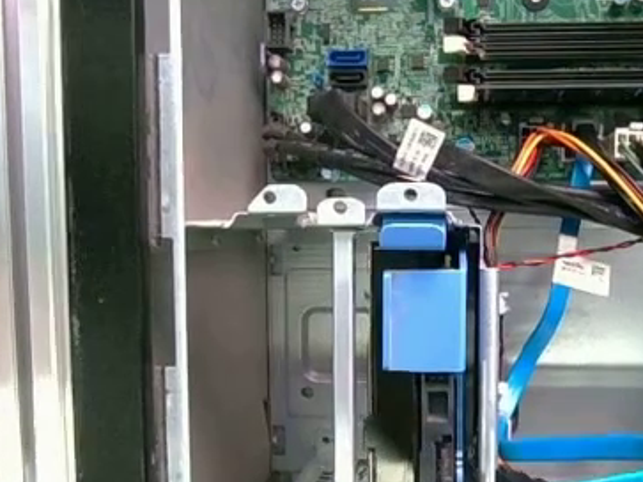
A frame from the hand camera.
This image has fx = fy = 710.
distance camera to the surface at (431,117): 31.1 cm.
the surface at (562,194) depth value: 24.5 cm.
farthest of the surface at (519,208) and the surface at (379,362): The surface at (519,208).
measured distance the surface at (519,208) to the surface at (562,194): 1.6 cm.
